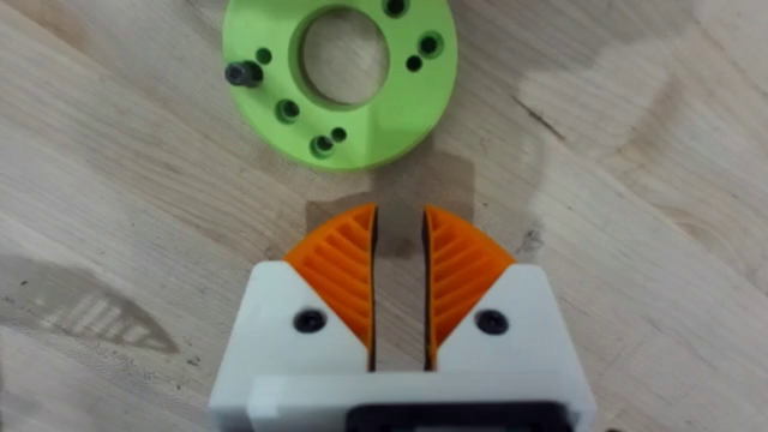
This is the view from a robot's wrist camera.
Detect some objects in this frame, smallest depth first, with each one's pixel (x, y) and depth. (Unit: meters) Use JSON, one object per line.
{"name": "black screw", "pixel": [245, 73], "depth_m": 0.156}
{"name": "green plastic ring", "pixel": [262, 39], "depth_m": 0.162}
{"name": "black screw", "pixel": [429, 45], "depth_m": 0.169}

